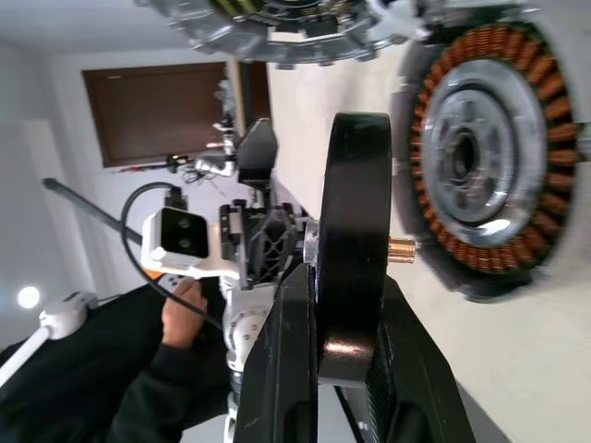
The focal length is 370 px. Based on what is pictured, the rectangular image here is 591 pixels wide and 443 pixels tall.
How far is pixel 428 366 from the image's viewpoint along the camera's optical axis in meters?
0.064

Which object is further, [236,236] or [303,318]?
[236,236]

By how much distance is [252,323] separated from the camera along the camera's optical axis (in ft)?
1.040

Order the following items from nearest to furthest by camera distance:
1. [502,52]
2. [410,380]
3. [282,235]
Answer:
1. [410,380]
2. [502,52]
3. [282,235]

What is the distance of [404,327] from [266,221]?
14.8 centimetres

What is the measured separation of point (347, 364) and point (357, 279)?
0.018m

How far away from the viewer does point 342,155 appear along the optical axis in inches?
2.93

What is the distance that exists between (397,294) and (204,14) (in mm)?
95

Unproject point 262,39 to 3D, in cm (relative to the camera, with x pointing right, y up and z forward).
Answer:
(-0.9, 6.2, 12.3)

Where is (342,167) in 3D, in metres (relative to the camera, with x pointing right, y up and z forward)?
(0.010, 0.011, 0.073)

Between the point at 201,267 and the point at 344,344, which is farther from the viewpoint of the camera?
the point at 201,267

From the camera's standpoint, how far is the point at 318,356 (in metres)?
0.073

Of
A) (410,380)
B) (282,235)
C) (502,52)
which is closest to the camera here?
(410,380)

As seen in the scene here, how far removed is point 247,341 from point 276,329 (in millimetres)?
263

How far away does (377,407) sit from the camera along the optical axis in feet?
0.214

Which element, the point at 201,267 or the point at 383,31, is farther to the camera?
the point at 201,267

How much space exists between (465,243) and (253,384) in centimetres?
11.8

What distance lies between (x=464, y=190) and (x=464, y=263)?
3.1 centimetres

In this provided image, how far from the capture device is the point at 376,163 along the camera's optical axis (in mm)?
74

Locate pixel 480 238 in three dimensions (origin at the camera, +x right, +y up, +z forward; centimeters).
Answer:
(7.3, -0.7, 13.9)

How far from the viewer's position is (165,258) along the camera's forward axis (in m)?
0.267

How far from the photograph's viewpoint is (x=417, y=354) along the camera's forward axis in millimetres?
66

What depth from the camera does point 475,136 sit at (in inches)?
5.24
